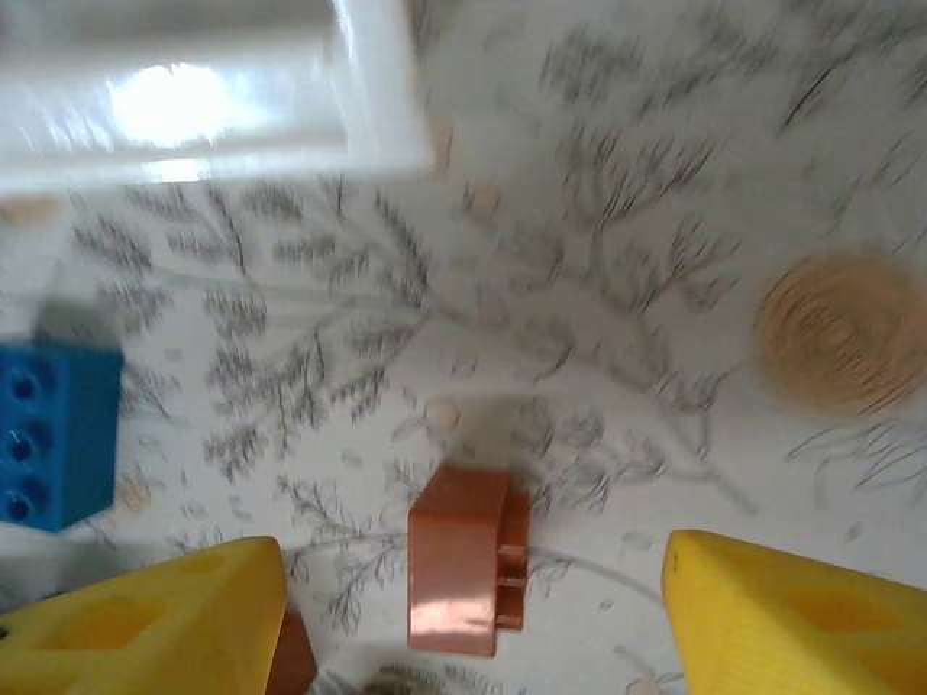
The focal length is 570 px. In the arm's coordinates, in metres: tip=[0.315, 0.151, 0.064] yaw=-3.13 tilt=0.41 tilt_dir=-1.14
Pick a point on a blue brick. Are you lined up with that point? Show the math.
Blue brick: pixel (52, 435)
Going straight down, the gripper lands at: (496, 504)
Offset right in the picture ≈ -0.115 m
Offset up in the picture ≈ 0.012 m
Picture right, in the arm's axes = (cos(yaw), sin(yaw)) = (cos(-3.13), sin(-3.13)) = (-1.000, -0.012)
Picture up, in the arm's axes = (-sin(yaw), cos(yaw)) = (0.012, -1.000)
Move = offset right × picture right + offset up × picture up = -0.115 × (-1.000, -0.012) + 0.012 × (0.012, -1.000) = (0.115, -0.011) m
Goal = tip + move = (0.315, 0.151) + (0.115, -0.011) = (0.430, 0.140) m
Distance to move = √(0.115² + (-0.011)²) = 0.116 m
Lined up (within 0.02 m)? 0.116 ≥ 0.02, so no
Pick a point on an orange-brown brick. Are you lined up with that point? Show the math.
Orange-brown brick: pixel (461, 578)
Going straight down, the gripper lands at: (496, 504)
Offset right in the picture ≈ -0.007 m
Offset up in the picture ≈ -0.014 m
Picture right, in the arm's axes = (cos(yaw), sin(yaw)) = (cos(-3.13), sin(-3.13)) = (-1.000, -0.012)
Picture up, in the arm's axes = (-sin(yaw), cos(yaw)) = (0.012, -1.000)
Move = offset right × picture right + offset up × picture up = -0.007 × (-1.000, -0.012) + (-0.014) × (0.012, -1.000) = (0.007, 0.014) m
Goal = tip + move = (0.315, 0.151) + (0.007, 0.014) = (0.322, 0.165) m
Distance to move = √(0.007² + 0.014²) = 0.016 m
Lined up (within 0.02 m)? 0.016 < 0.02, so yes
